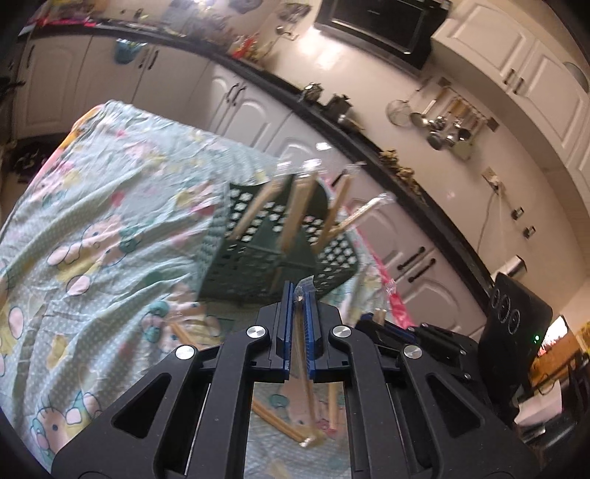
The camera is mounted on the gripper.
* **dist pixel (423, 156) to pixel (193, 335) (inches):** 52.0
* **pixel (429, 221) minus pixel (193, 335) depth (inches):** 17.5
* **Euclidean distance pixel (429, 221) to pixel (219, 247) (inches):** 27.1
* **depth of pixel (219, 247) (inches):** 7.6
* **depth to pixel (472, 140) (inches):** 33.9
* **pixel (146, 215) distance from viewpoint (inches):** 10.6
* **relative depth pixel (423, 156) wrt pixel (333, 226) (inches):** 29.8
